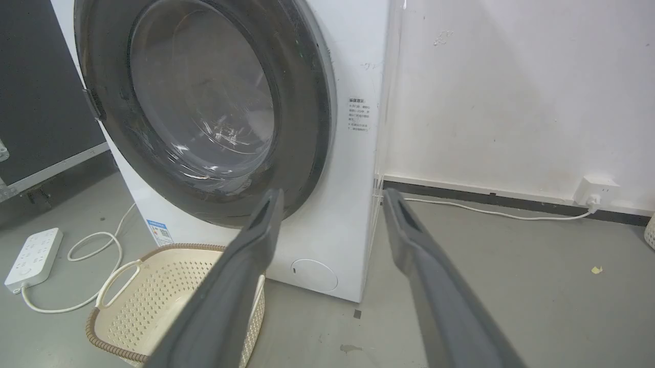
<question>Guess how far the scuffed white wall seen at (511, 76) is from the lens. (in millimeters)</question>
<answer>Looks like 719mm.</answer>
<question>Let me know the depth of pixel (388, 280). (in millimeters)</question>
<answer>Roughly 680mm from the viewpoint.</answer>
<question>Work out how far the scuffed white wall seen at (511, 76) is from pixel (598, 208). (in millimeters)</question>
<answer>Somewhere around 541mm.</answer>
<question>Pixel (80, 320) or pixel (162, 88), farther from camera?</question>
<answer>That would be pixel (80, 320).</answer>
<question>How far is pixel (309, 31) from me, looking through this camera in millimeters?</question>
<answer>About 284mm from the camera.</answer>
